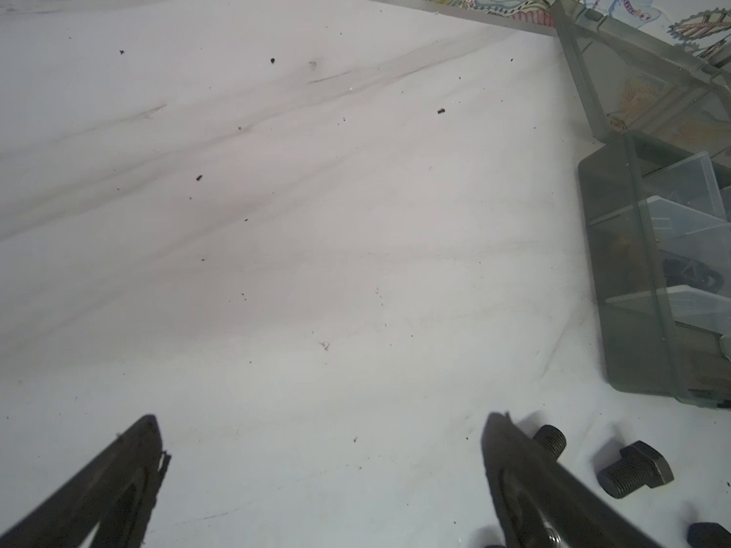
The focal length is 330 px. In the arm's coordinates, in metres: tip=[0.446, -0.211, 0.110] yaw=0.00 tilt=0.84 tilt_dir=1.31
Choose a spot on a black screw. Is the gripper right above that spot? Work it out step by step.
Black screw: pixel (635, 470)
Where the gripper would land: (275, 403)
Gap right in the picture ≈ 0.237 m
Gap up in the picture ≈ -0.042 m
Picture right, in the arm's axes = (cos(yaw), sin(yaw)) = (cos(0.00), sin(0.00)) = (1.000, 0.000)
Picture up, in the arm's axes = (-sin(yaw), cos(yaw)) = (0.000, 1.000)
Move = gap right × picture right + gap up × picture up = 0.237 × (1.000, 0.000) + (-0.042) × (0.000, 1.000) = (0.237, -0.042) m
Goal = tip + move = (0.446, -0.211) + (0.237, -0.042) = (0.683, -0.253) m
Length of the move = √(0.237² + (-0.042)²) = 0.241 m
Lined up (within 0.02 m)? 0.241 ≥ 0.02, so no
